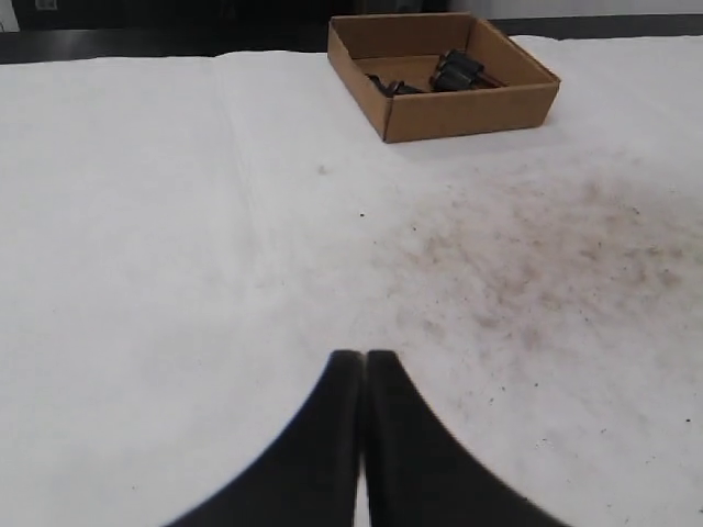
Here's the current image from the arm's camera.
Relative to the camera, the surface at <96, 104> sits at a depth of 42 cm.
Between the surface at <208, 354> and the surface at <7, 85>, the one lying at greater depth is the surface at <7, 85>.
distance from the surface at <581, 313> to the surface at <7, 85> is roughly 45 cm
